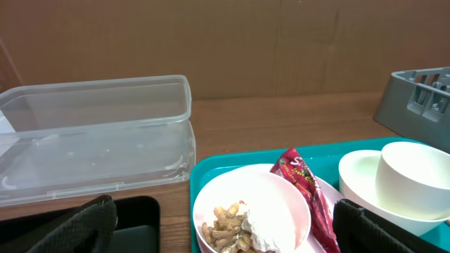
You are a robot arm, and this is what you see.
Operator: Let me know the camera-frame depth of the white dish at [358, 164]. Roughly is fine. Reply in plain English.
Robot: Along the camera's viewing axis, the white dish at [358, 164] is 0.32 m out.
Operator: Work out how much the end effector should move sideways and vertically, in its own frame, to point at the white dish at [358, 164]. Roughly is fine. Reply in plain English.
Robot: The alignment correction needed for the white dish at [358, 164] in the gripper's own frame is 0.19 m to the right and 0.12 m down.
